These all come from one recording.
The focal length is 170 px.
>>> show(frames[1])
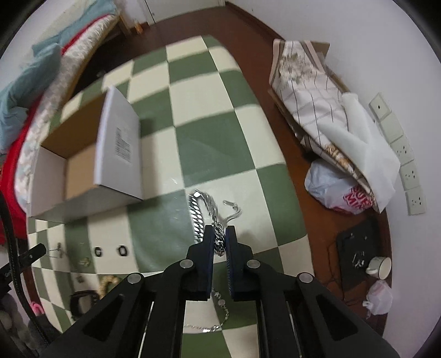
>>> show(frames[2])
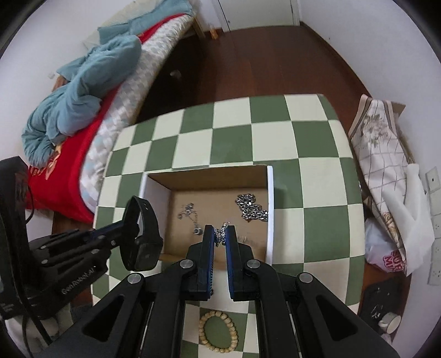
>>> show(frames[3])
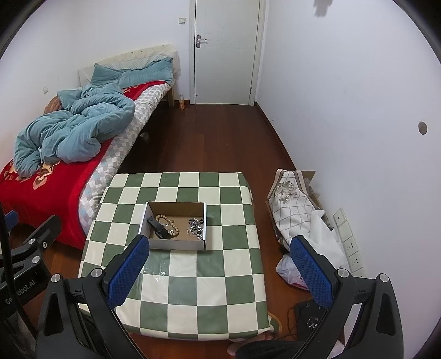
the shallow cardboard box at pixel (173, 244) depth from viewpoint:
17.1 inches.
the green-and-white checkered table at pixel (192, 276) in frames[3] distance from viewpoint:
16.4 inches.
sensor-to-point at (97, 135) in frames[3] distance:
24.5 inches.
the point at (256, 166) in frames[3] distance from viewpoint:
56.4 inches.
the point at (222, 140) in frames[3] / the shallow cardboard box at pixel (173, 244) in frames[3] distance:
55.0 inches.
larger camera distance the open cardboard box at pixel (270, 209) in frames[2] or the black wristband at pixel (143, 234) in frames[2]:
The open cardboard box.
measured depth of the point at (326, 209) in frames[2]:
8.6 inches.
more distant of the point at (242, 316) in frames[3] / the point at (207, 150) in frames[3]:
The point at (207, 150) in frames[3].
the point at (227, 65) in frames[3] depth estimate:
73.3 inches.
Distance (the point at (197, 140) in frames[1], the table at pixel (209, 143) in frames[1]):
0.6 inches.
